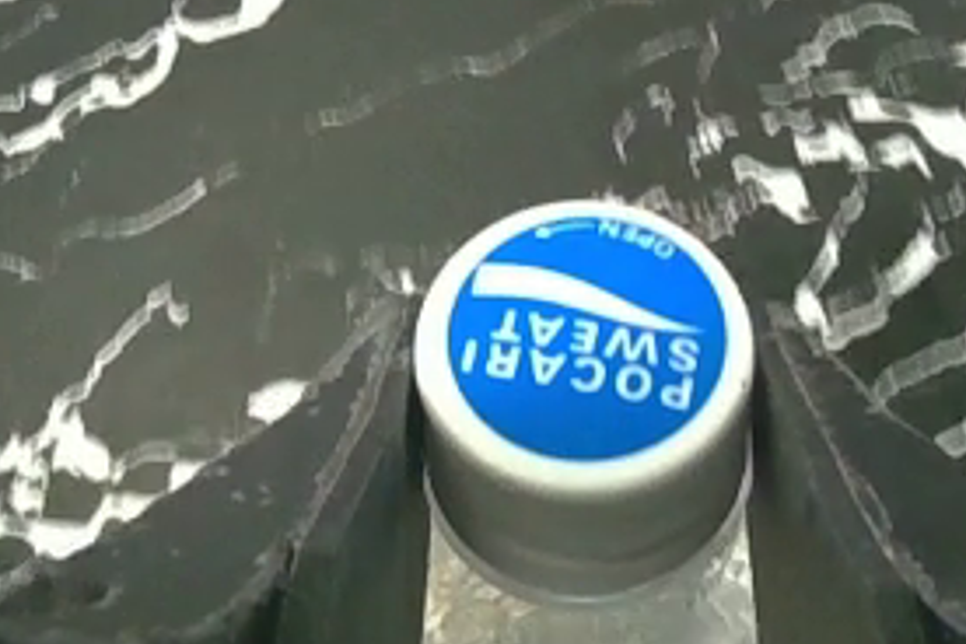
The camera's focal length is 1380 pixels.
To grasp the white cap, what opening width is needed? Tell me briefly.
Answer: Somewhere near 1.1 in.
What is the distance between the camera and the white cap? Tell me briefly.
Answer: Around 4.5 in.
